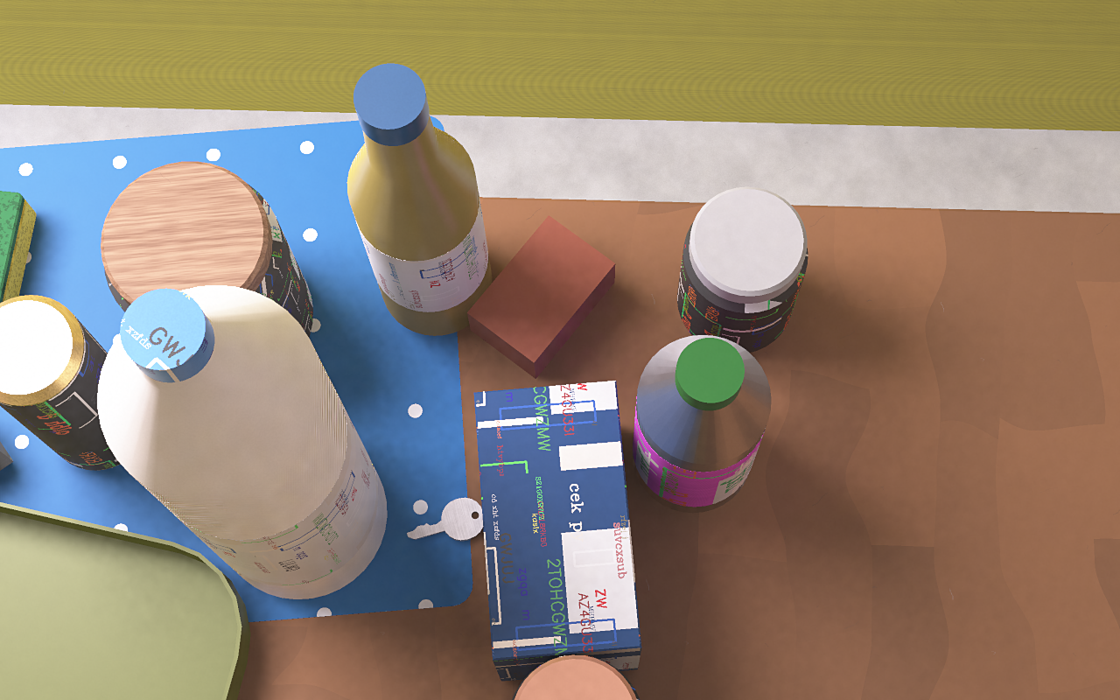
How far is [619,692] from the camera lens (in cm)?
78.3

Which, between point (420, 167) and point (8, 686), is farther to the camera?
point (8, 686)

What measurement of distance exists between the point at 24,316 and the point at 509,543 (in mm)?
246

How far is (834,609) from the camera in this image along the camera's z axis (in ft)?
2.94

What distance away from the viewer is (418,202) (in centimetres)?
79.0

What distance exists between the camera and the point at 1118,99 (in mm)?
1614

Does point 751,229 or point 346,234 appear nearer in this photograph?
point 751,229

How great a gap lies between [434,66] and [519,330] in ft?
2.41

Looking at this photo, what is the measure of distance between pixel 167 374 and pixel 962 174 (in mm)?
1184

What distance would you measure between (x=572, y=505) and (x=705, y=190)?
2.880ft

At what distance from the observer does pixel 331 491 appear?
76.0 cm

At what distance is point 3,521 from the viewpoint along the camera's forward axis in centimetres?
91.4

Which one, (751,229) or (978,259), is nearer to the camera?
(751,229)

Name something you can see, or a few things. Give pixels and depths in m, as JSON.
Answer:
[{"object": "key", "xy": [454, 521], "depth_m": 0.910}, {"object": "bottle", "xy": [699, 422], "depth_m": 0.794}]

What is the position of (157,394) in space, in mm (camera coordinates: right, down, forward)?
(-146, 16, 641)

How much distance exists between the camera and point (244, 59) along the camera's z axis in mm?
1598

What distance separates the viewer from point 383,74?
0.73 m

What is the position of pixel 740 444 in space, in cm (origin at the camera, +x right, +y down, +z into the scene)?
(8.3, 4.3, 80.8)
